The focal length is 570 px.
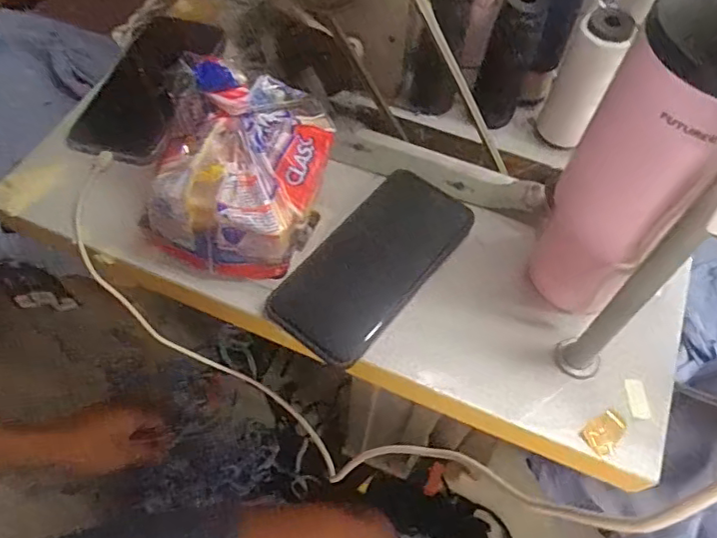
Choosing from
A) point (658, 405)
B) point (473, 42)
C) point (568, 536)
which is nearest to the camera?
point (658, 405)

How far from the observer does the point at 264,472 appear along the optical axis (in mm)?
1036

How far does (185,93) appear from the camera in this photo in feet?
1.250

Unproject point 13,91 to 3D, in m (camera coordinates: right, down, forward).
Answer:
(-0.447, -0.230, 0.734)

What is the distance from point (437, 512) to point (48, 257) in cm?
75.9

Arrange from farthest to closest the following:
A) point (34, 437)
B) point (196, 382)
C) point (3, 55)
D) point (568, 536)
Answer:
point (196, 382) > point (568, 536) > point (3, 55) > point (34, 437)

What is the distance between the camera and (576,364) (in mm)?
389

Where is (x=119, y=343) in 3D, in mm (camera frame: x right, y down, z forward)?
(-479, 149, 1133)

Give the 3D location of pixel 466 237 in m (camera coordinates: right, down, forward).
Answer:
(0.086, -0.025, 0.448)

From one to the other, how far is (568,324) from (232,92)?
28.5cm

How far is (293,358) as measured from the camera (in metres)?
1.025

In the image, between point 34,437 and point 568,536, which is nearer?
point 34,437

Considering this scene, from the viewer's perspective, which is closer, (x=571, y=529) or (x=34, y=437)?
(x=34, y=437)

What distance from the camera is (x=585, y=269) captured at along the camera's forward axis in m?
0.374

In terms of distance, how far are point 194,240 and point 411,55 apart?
25.1 centimetres

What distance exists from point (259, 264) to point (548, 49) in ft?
0.978

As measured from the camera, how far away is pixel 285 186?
1.258 ft

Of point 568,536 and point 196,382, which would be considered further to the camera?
point 196,382

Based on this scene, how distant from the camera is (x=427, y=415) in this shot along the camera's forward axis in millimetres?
738

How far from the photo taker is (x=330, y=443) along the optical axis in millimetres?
1019

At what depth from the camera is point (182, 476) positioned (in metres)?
1.049

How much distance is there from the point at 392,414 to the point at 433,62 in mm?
448

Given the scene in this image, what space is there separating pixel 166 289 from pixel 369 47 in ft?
0.874
